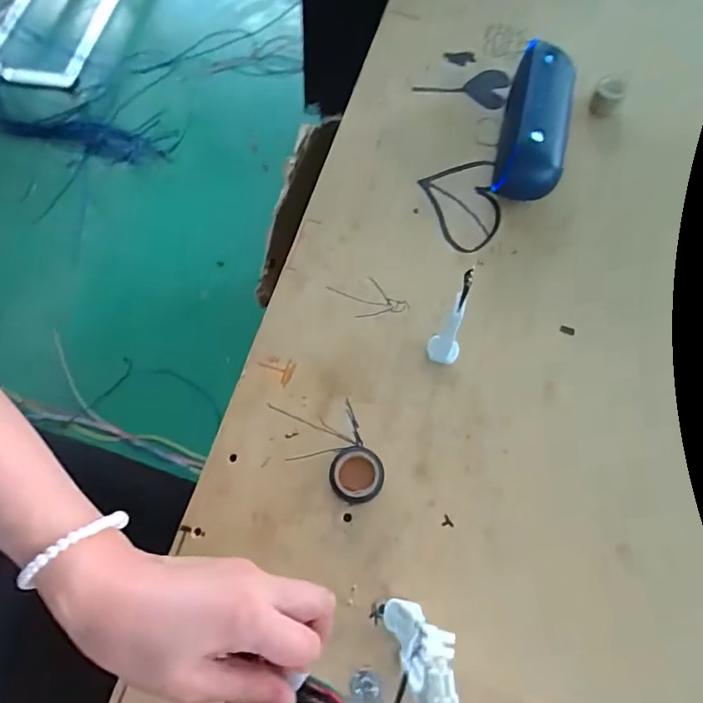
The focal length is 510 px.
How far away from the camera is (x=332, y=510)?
1.412ft

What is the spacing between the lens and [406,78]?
58.1 centimetres

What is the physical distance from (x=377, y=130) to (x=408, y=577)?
46.1 centimetres

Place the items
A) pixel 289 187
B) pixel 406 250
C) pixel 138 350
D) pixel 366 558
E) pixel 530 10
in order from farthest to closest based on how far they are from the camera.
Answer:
pixel 138 350 > pixel 289 187 > pixel 530 10 > pixel 406 250 > pixel 366 558

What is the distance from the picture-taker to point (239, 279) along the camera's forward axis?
4.674ft

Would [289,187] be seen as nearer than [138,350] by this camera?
Yes

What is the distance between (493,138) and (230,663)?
1.824 feet

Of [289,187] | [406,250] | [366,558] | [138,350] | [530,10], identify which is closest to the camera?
[366,558]

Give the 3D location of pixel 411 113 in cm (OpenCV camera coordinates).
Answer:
(6.8, -27.1, 58.3)

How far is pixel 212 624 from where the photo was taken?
0.260 metres

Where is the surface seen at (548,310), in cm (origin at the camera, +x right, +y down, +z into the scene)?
(19.3, -4.0, 49.9)

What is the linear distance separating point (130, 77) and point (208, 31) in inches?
11.43

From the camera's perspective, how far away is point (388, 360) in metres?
0.482

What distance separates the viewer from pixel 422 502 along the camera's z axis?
1.430ft

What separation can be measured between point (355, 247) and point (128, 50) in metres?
1.639

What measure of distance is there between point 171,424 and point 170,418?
0.018 meters

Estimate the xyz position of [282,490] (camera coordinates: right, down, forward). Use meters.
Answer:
(-0.058, 0.118, 0.434)

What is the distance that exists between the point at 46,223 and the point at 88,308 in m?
0.325

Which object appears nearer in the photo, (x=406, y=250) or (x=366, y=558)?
(x=366, y=558)

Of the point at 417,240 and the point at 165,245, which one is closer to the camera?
the point at 417,240

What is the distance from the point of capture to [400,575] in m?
0.415

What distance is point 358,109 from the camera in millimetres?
572

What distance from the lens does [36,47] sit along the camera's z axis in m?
1.434
